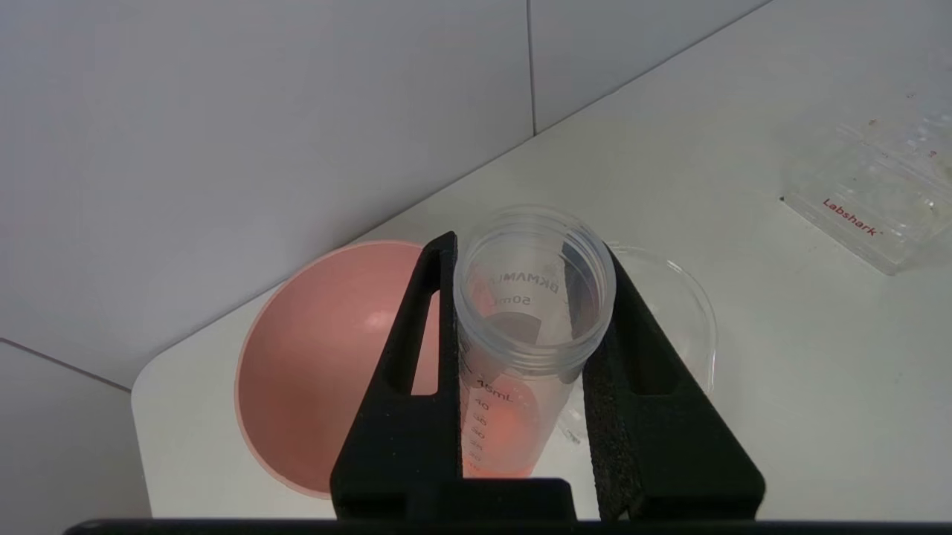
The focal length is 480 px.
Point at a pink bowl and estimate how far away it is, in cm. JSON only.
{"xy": [318, 331], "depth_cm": 31.9}
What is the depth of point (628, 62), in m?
0.44
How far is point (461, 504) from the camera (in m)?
0.06
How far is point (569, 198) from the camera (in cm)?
39.5
